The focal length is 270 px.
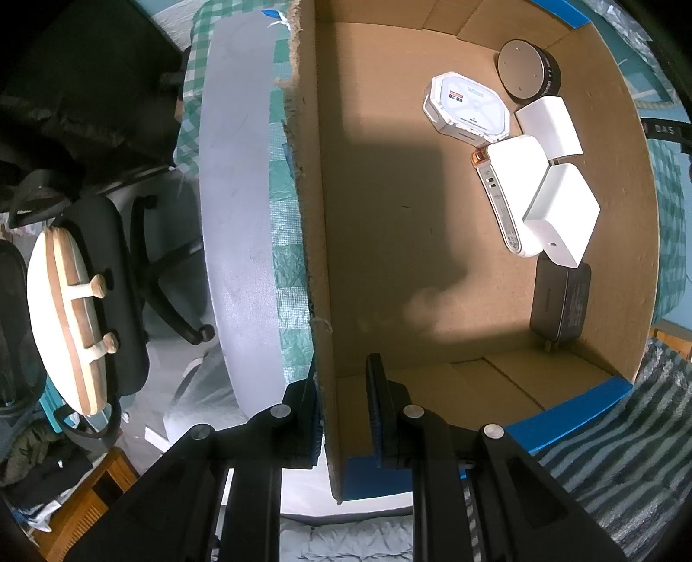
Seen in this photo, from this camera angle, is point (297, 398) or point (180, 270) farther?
point (180, 270)

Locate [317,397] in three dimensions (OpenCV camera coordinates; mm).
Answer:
(-9, 34, 82)

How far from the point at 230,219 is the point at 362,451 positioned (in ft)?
0.550

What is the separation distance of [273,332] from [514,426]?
16.9 centimetres

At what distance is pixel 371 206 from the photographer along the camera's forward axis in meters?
0.172

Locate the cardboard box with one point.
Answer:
(322, 303)

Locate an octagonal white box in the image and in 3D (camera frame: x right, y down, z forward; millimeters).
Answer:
(469, 106), at (90, -132, 140)

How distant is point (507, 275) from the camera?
188mm

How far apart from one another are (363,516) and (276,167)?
2.682ft

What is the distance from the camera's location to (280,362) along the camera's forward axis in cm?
19.3

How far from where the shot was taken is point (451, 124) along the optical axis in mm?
144

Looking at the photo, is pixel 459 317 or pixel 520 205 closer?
pixel 520 205

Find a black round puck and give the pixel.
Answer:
[526,71]

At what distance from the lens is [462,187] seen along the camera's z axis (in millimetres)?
172

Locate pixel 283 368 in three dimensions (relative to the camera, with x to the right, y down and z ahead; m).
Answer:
(-0.047, 0.060, 0.194)

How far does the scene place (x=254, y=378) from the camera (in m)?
0.195

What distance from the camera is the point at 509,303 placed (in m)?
0.193

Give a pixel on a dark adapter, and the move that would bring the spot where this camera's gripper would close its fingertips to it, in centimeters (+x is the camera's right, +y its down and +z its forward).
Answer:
(560, 301), offset (17.0, -2.7, 2.7)

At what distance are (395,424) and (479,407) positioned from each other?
0.307ft

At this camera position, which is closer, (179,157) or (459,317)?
(459,317)

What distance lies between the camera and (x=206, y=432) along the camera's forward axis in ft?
0.215
